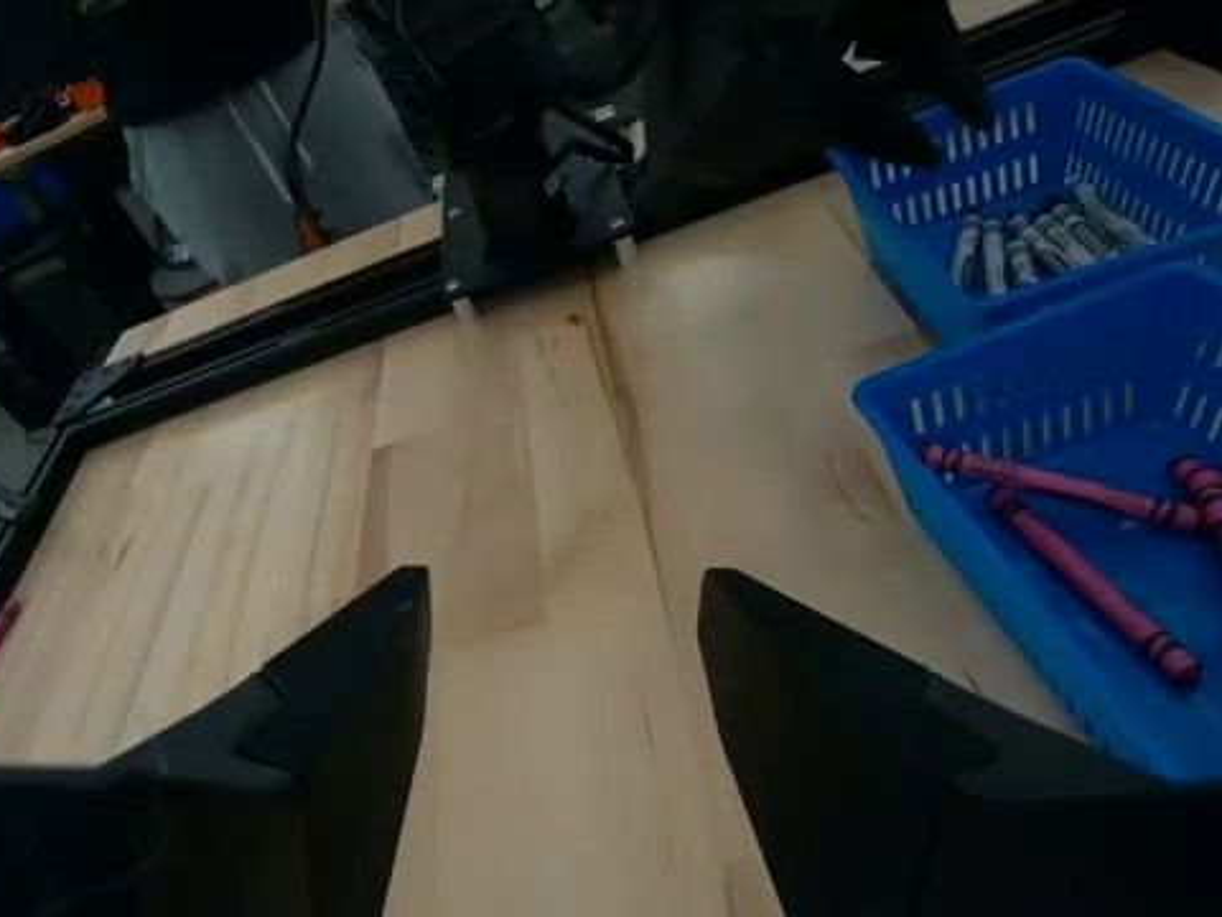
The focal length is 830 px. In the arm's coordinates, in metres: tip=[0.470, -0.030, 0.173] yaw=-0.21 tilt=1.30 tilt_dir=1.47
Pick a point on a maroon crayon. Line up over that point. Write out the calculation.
Maroon crayon: pixel (1136, 625)
Going straight down, the gripper lands: below the picture
Error right in the picture ≈ 0.124 m
Error up in the picture ≈ 0.085 m
Picture right, in the arm's axes = (cos(yaw), sin(yaw)) = (cos(-0.21), sin(-0.21)) = (0.978, -0.208)
Picture up, in the arm's axes = (-sin(yaw), cos(yaw)) = (0.208, 0.978)
Move = error right × picture right + error up × picture up = 0.124 × (0.978, -0.208) + 0.085 × (0.208, 0.978) = (0.139, 0.057) m
New position = tip + move = (0.470, -0.030) + (0.139, 0.057) = (0.609, 0.027) m
Length of the move = √(0.139² + 0.057²) = 0.150 m
Lined up before the move (within 0.02 m)? 0.150 ≥ 0.02, so no
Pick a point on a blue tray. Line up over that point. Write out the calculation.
Blue tray: pixel (1151, 373)
Going straight down, the gripper lands: below the picture
Error right in the picture ≈ 0.175 m
Error up in the picture ≈ 0.166 m
Picture right, in the arm's axes = (cos(yaw), sin(yaw)) = (cos(-0.21), sin(-0.21)) = (0.978, -0.208)
Picture up, in the arm's axes = (-sin(yaw), cos(yaw)) = (0.208, 0.978)
Move = error right × picture right + error up × picture up = 0.175 × (0.978, -0.208) + 0.166 × (0.208, 0.978) = (0.206, 0.126) m
New position = tip + move = (0.470, -0.030) + (0.206, 0.126) = (0.676, 0.096) m
Length of the move = √(0.206² + 0.126²) = 0.241 m
Lined up before the move (within 0.02 m)? 0.241 ≥ 0.02, so no
